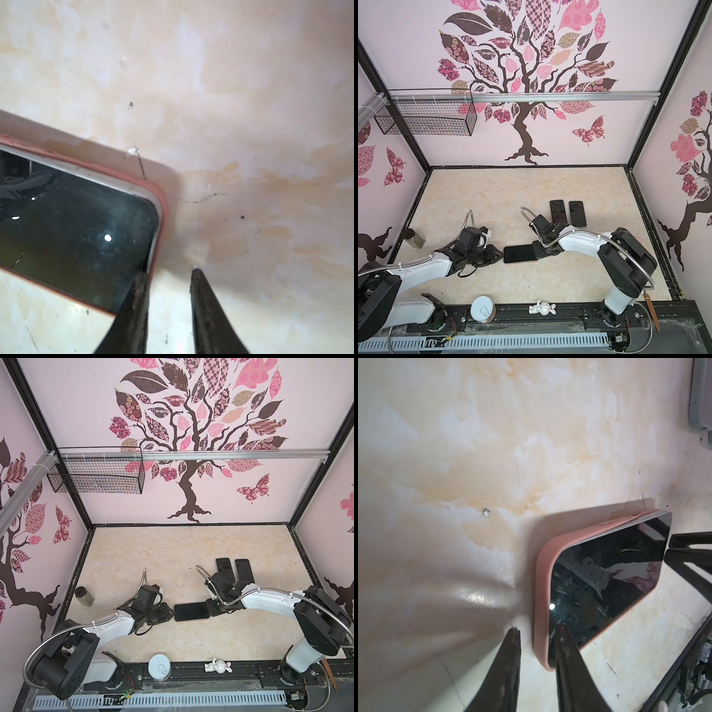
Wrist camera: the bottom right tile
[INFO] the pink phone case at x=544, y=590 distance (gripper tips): 0.02 m
